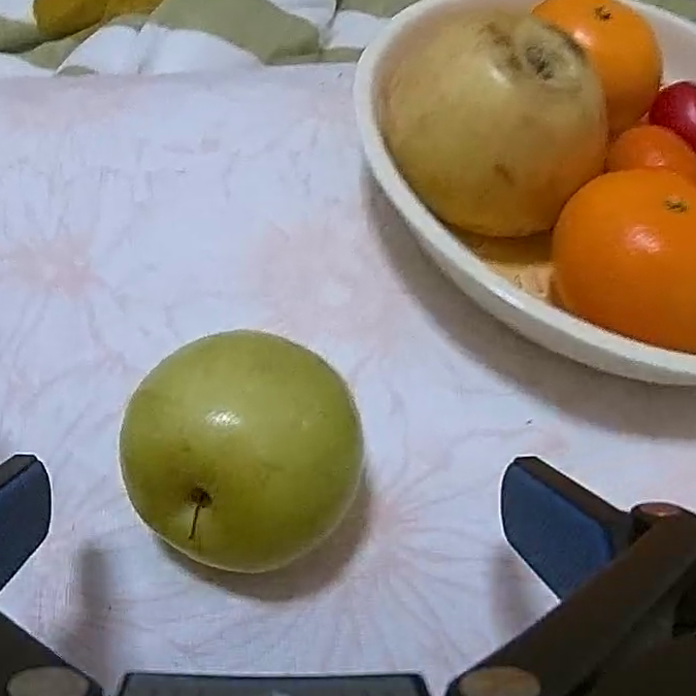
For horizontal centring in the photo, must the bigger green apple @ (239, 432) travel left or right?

right

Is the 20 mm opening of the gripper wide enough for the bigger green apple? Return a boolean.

false

